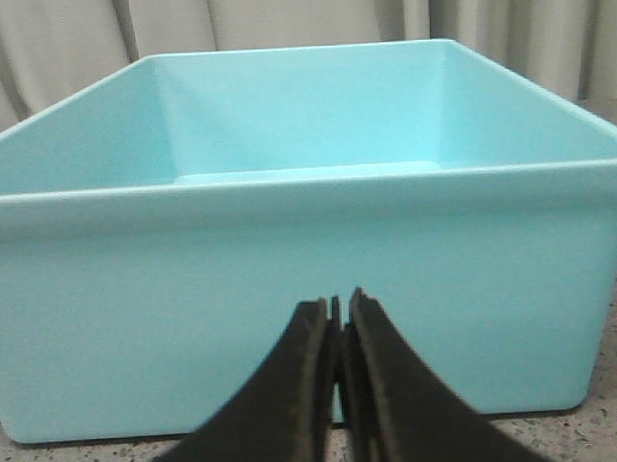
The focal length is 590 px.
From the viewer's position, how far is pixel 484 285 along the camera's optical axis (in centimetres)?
19.2

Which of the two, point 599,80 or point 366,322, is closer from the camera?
point 366,322

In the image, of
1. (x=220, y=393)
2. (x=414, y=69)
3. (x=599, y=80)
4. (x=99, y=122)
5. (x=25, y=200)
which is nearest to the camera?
(x=25, y=200)

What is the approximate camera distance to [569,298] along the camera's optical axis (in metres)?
0.195

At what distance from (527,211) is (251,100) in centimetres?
32.7

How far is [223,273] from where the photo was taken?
191 mm

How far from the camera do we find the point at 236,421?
7.5cm

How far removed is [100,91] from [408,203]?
0.789ft

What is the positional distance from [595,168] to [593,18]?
59.7cm

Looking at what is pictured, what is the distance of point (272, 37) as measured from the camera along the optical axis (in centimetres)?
64.6

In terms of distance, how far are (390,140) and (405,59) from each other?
0.066m

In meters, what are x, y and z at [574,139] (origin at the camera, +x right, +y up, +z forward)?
(0.105, 0.036, 0.228)

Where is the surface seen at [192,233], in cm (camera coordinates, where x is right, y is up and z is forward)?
(-3.5, -0.1, 18.3)

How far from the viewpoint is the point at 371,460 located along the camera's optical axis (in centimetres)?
8.3

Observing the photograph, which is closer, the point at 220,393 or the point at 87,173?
the point at 220,393

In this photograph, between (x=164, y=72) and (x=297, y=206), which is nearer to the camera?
(x=297, y=206)

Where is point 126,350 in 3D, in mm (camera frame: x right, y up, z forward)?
(-61, -40, 206)

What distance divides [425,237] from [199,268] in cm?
7.2

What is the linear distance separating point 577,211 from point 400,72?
30.5 centimetres

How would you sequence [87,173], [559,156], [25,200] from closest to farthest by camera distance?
[25,200]
[559,156]
[87,173]

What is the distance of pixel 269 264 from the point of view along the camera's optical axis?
0.189 metres

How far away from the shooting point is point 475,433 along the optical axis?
0.231 feet

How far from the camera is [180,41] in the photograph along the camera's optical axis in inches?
24.71
